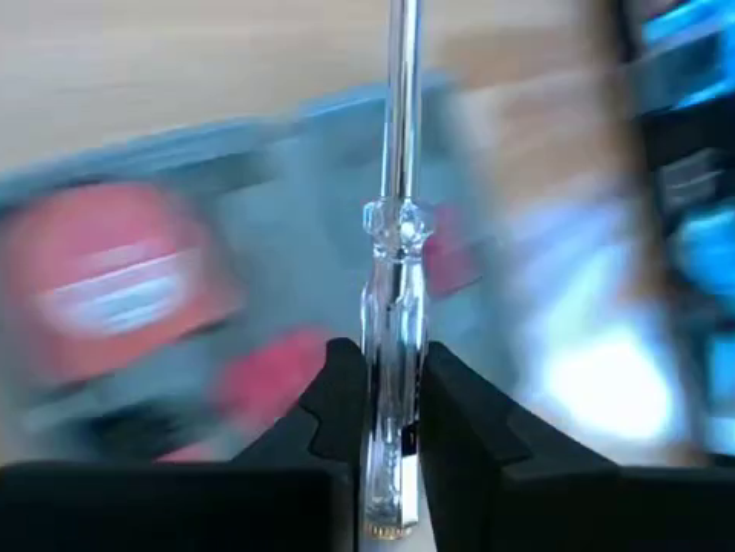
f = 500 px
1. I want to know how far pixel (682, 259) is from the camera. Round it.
52 cm
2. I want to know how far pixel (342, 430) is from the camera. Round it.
6 cm
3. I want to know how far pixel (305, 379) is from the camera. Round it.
21 cm
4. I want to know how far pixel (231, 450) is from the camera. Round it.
19 cm
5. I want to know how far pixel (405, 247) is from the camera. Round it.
9 cm
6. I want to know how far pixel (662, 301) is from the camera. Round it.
54 cm
